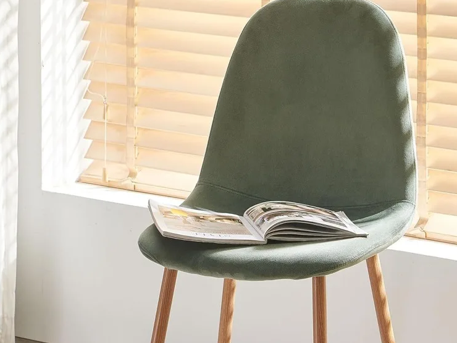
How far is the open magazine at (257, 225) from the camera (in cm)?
429.6
